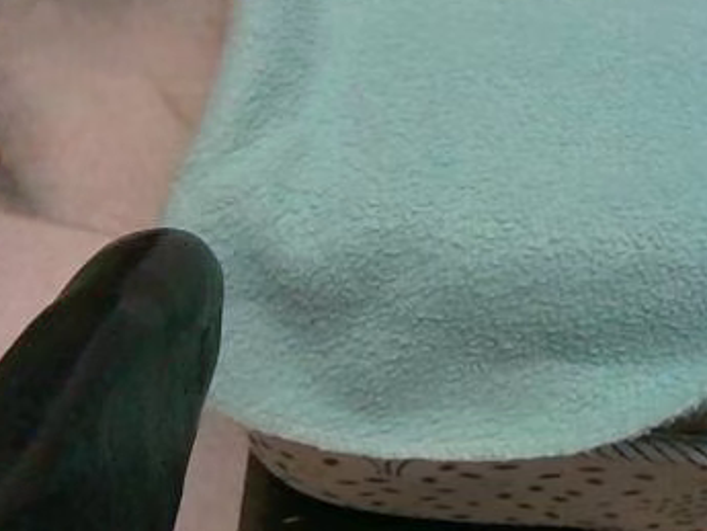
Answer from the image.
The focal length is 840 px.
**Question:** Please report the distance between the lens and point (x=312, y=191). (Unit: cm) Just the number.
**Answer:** 20.5

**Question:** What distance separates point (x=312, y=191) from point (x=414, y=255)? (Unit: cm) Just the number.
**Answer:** 3.0

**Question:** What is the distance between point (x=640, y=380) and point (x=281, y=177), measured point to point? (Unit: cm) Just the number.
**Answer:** 10.0

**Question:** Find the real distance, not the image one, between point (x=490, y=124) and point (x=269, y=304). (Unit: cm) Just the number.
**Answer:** 7.2

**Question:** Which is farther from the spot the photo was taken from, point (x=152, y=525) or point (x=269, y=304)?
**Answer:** point (x=269, y=304)

